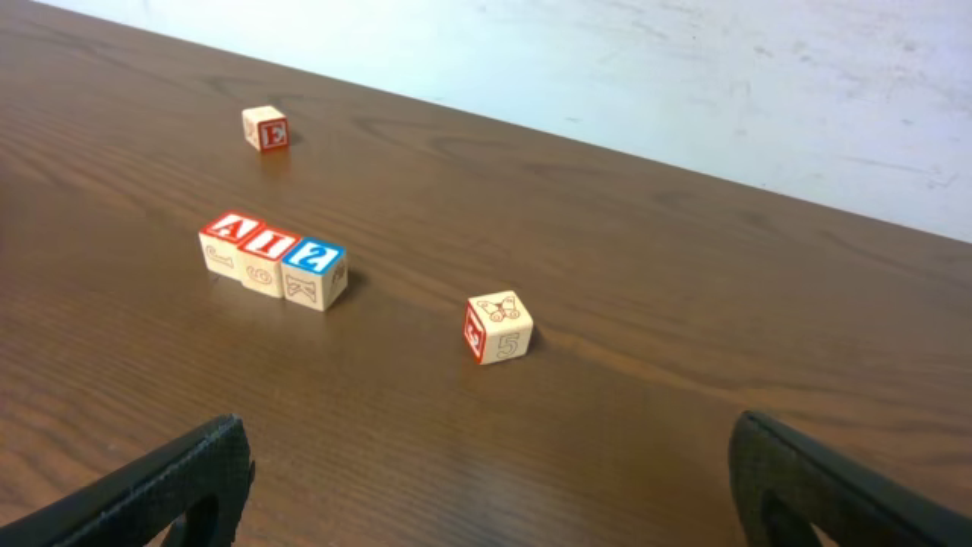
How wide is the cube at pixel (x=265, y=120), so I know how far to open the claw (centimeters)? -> Just about 4.0 centimeters.
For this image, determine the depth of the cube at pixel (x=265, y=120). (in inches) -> It's about 17.4 inches away.
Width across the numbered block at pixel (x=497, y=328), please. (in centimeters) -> Probably around 4.3 centimeters.
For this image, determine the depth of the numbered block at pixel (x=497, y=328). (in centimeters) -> Around 27.7 centimeters.
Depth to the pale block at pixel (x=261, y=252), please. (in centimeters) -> It's roughly 29.5 centimeters from the lens.
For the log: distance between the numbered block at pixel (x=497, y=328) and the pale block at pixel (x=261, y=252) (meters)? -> It comes to 0.148 meters.
